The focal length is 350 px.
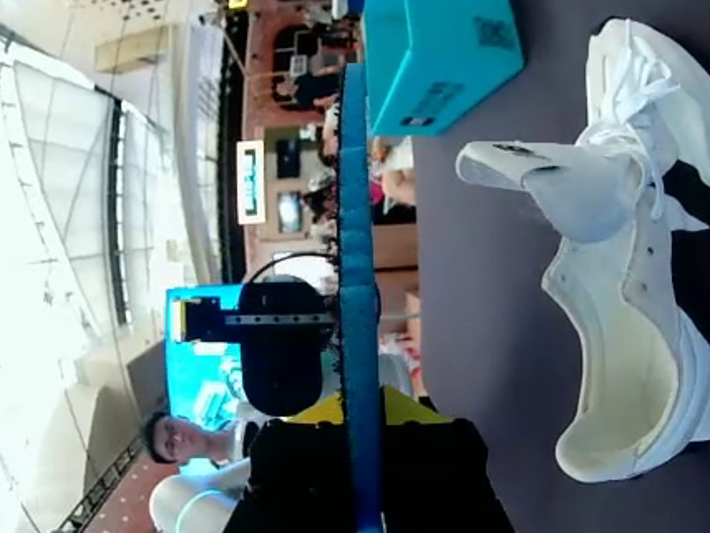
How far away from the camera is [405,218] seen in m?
3.18

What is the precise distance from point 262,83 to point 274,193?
2.24 meters

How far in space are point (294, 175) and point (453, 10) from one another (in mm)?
6178

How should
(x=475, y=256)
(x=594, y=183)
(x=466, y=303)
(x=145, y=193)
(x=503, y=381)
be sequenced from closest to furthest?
(x=594, y=183)
(x=503, y=381)
(x=475, y=256)
(x=466, y=303)
(x=145, y=193)

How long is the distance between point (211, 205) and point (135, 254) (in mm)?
1762

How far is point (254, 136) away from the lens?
616.9cm

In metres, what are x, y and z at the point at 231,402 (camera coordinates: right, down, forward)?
(-0.572, 0.625, 1.453)

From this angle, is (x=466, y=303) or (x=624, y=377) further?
(x=466, y=303)

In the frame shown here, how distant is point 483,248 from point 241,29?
7.51 m

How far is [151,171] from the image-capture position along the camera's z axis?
5.25 m

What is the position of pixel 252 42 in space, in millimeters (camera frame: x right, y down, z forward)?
(-2067, -4395, 5669)

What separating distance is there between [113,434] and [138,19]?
22.464 ft

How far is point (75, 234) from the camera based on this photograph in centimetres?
405.3

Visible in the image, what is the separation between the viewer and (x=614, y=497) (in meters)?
0.20

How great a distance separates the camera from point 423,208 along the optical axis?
0.84 m

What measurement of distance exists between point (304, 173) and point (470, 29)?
20.145 feet

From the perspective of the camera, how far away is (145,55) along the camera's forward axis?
4.51 meters

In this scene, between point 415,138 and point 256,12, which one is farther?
point 256,12

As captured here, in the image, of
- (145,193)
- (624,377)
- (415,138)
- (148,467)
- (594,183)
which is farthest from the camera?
(145,193)

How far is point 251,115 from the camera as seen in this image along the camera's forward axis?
610.9 centimetres

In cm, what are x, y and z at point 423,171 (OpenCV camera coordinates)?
(16.5, -22.8, 80.8)

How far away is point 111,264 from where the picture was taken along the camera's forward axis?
4.76 metres

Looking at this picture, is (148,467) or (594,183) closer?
(594,183)
